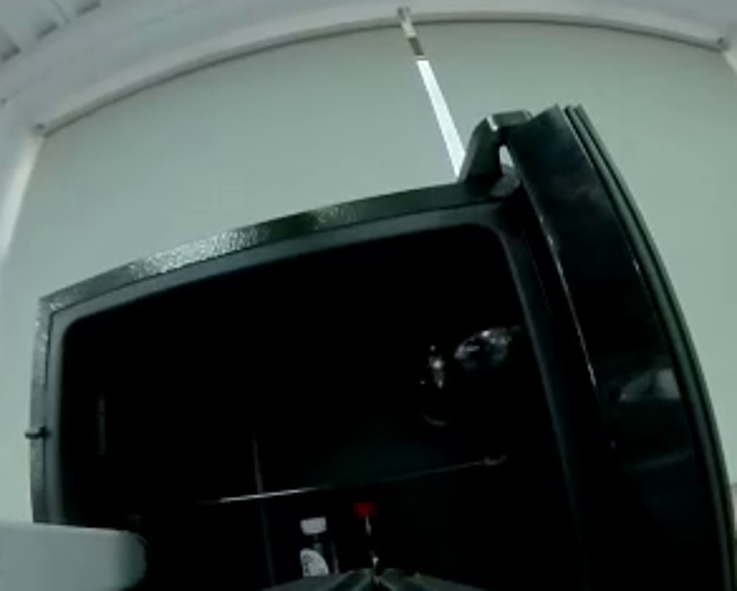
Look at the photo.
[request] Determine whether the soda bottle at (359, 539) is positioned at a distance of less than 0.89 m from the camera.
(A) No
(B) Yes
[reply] (B) Yes
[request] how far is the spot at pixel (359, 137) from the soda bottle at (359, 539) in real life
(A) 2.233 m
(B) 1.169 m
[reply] (B) 1.169 m
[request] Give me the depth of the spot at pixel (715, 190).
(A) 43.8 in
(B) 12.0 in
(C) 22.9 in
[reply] (A) 43.8 in
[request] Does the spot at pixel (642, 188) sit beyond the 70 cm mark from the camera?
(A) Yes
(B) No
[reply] (A) Yes
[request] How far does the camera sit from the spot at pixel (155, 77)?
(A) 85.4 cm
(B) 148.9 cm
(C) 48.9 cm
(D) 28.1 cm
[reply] (B) 148.9 cm
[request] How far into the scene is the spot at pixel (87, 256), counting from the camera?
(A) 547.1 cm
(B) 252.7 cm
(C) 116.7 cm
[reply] (C) 116.7 cm
